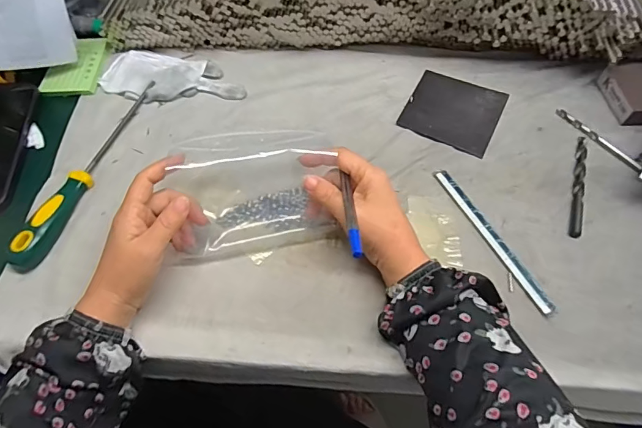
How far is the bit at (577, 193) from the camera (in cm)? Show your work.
Edges: (581, 136), (574, 238)
Actual span across the line of sight ≈ 10.3 cm
Span in the image = √((581 − 574)² + (238 − 136)²) = 102 px
Focal length ≈ 440 px
Depth = focal length × actual span / span in the image = 440 × 10.3 / 102 = 44.4 cm
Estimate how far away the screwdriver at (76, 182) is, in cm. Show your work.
Edges: (154, 84), (9, 266)
Actual span across the line of sight ≈ 24.8 cm
Span in the image = √((154 − 9)² + (266 − 84)²) = 233 px
Depth = focal length × actual span / span in the image = 440 × 24.8 / 233 = 46.8 cm
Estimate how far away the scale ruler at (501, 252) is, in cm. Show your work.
Edges: (437, 171), (552, 314)
Actual span across the line of sight ≈ 17.3 cm
Span in the image = √((552 − 437)² + (314 − 171)²) = 184 px
Depth = focal length × actual span / span in the image = 440 × 17.3 / 184 = 41.4 cm
